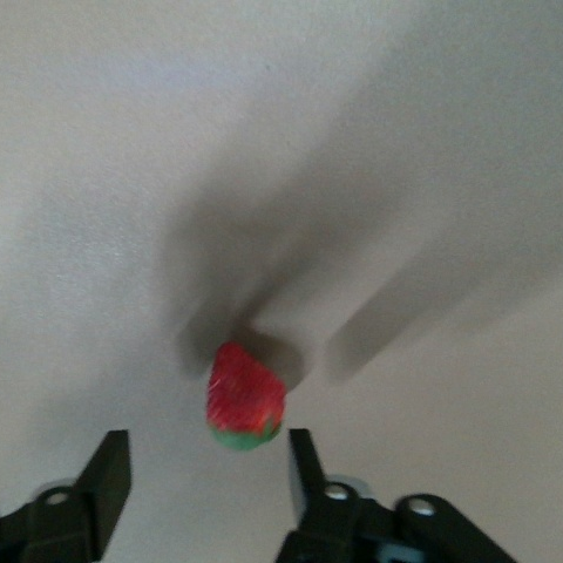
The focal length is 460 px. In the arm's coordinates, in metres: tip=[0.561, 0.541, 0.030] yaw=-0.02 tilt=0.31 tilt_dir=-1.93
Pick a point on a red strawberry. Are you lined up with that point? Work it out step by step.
Red strawberry: pixel (244, 393)
Going straight down, the gripper lands at: (210, 441)
Error right in the image ≈ 0.013 m
Error up in the image ≈ 0.019 m
Image right, in the arm's axes = (cos(yaw), sin(yaw)) = (cos(-0.02), sin(-0.02)) = (1.000, -0.020)
Image up, in the arm's axes = (-sin(yaw), cos(yaw)) = (0.020, 1.000)
Move = error right × image right + error up × image up = 0.013 × (1.000, -0.020) + 0.019 × (0.020, 1.000) = (0.013, 0.019) m
New position = tip + move = (0.561, 0.541) + (0.013, 0.019) = (0.574, 0.560) m
Length of the move = √(0.013² + 0.019²) = 0.023 m
Lined up (within 0.02 m)? 0.023 ≥ 0.02, so no
